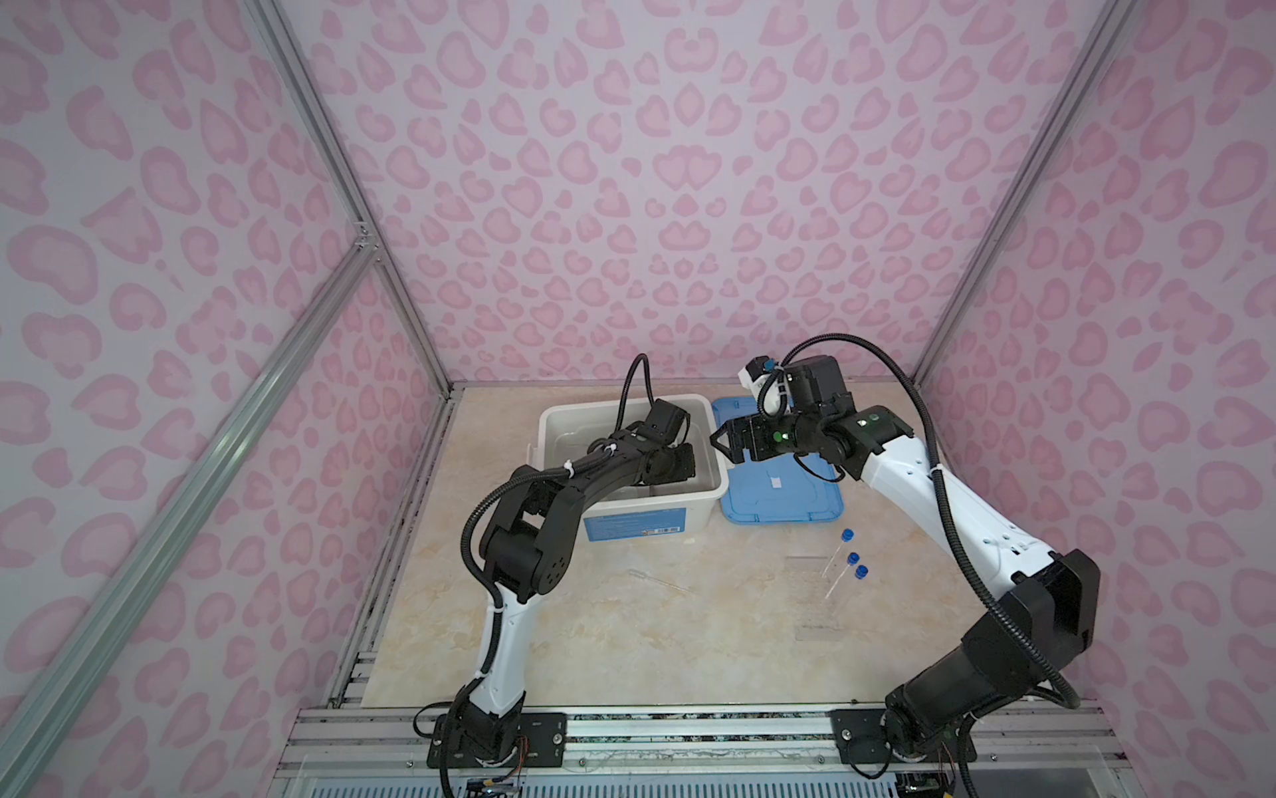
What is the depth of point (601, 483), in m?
0.652
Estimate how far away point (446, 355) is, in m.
1.202
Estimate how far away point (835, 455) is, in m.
0.578
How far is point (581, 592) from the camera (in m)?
0.899
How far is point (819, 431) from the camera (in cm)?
60.8
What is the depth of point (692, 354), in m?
1.209
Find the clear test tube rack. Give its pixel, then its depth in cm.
(837, 580), 83.2 cm
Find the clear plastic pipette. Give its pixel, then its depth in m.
(634, 572), 0.924 m
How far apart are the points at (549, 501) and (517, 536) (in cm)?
5.6
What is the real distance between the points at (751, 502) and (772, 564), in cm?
13.2
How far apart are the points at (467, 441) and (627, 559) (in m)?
0.477
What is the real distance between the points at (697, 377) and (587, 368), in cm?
27.9
